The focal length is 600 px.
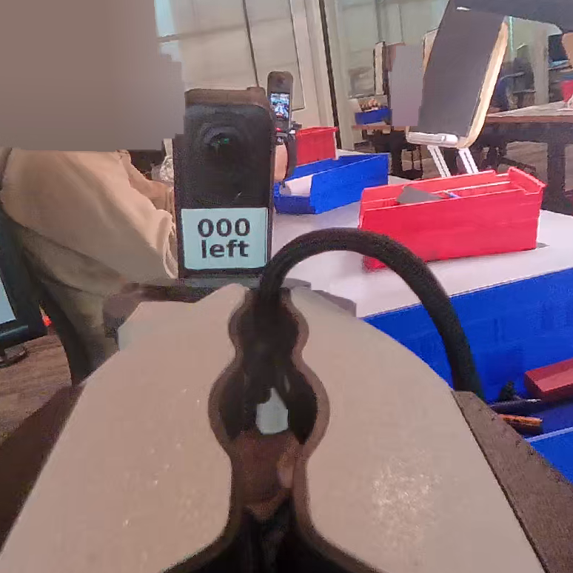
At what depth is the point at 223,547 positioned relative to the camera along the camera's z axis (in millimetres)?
68

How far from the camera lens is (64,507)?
0.072 m

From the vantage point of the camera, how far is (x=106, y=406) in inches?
3.51

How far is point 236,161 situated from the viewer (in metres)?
0.267

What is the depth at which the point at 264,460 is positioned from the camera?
9.05 inches

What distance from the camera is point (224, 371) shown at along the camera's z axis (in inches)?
3.88

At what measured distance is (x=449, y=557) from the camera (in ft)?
0.222
